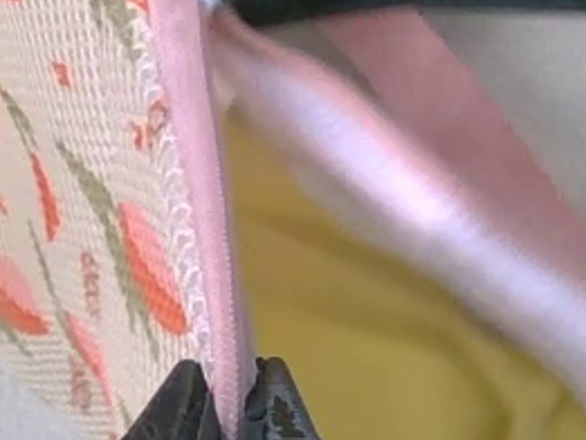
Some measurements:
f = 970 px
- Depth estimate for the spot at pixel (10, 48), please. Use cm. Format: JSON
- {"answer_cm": 21.2}
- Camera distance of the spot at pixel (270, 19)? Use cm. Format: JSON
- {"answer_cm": 16.6}
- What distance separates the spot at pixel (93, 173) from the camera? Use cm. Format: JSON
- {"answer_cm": 19.9}
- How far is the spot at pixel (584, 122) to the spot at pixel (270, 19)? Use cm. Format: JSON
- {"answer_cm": 14.0}
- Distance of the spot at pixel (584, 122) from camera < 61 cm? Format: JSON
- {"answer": true}
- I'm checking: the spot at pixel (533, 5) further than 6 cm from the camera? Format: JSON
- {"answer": true}
